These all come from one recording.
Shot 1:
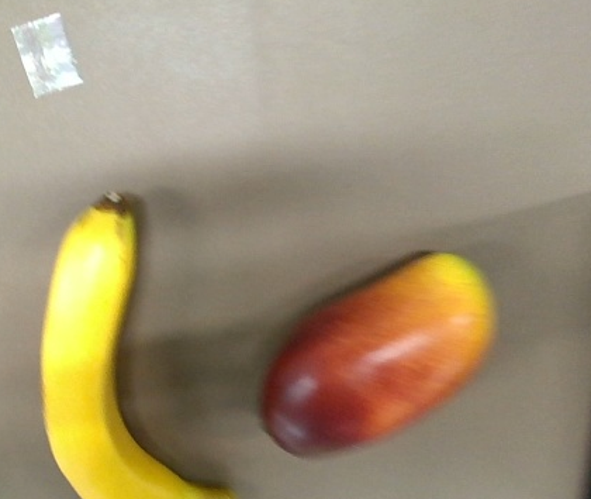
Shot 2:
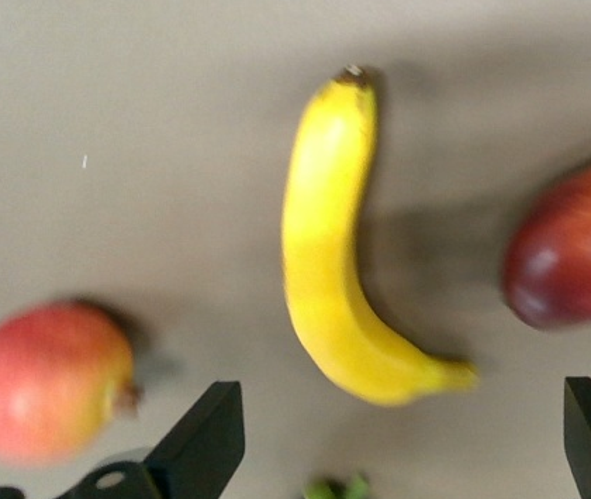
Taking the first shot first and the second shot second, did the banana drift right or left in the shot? right
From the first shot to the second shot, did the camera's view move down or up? down
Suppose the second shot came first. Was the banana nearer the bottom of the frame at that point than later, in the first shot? no
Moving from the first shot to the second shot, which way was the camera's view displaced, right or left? left
